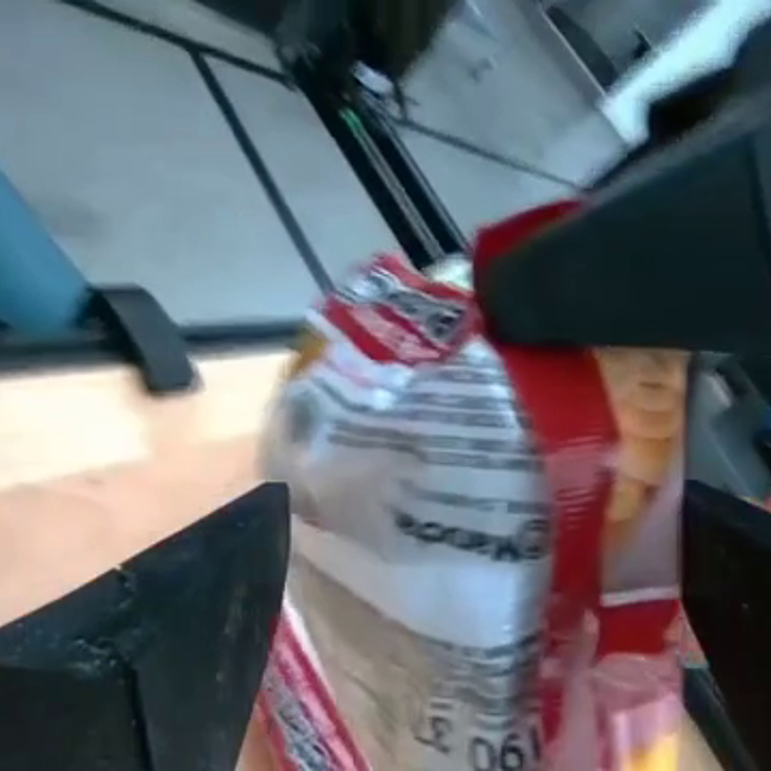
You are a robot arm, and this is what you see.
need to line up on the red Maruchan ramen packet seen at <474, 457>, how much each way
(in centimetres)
left: 0.2, then up: 1.4
